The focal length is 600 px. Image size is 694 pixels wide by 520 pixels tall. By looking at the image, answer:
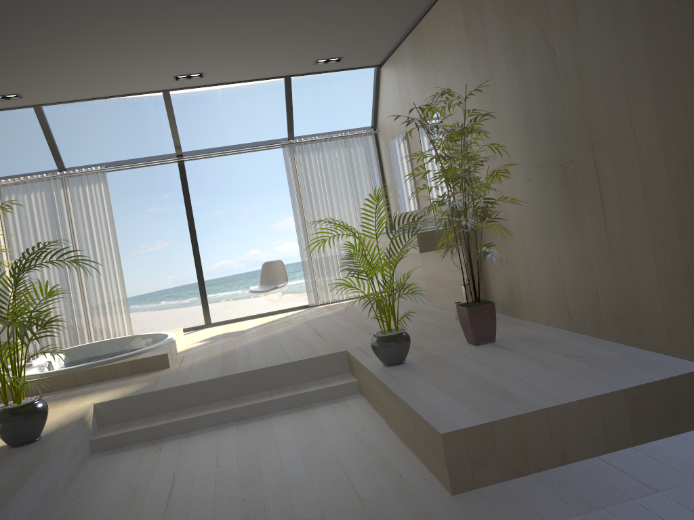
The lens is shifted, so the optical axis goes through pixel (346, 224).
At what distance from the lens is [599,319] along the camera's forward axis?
3.62 meters

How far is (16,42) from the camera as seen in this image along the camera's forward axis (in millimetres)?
4631

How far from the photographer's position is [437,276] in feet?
19.6

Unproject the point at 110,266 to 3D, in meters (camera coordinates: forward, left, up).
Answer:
(6.99, 2.75, -0.49)

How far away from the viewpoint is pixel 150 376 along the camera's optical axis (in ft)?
15.9

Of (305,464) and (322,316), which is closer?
(305,464)

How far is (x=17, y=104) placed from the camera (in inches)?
246

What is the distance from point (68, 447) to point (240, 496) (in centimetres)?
128

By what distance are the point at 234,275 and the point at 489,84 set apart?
1387cm

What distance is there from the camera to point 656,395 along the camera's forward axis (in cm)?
273

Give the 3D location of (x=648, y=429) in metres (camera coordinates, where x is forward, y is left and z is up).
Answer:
(2.72, -1.36, -0.93)

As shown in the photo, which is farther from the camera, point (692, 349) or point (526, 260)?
point (526, 260)

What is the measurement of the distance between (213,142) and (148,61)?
475 inches

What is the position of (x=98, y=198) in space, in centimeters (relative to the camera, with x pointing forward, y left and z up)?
(698, 289, 29)

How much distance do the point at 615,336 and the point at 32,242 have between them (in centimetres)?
613

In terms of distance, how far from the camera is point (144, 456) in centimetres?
372

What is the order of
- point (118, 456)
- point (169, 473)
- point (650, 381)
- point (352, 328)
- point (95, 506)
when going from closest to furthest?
point (650, 381), point (95, 506), point (169, 473), point (118, 456), point (352, 328)

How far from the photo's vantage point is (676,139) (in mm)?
2789

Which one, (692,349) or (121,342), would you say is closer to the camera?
(692,349)

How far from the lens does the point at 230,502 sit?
284cm

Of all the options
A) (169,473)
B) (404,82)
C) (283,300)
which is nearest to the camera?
(169,473)

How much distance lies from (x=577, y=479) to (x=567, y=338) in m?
1.41

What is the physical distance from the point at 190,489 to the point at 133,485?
42cm
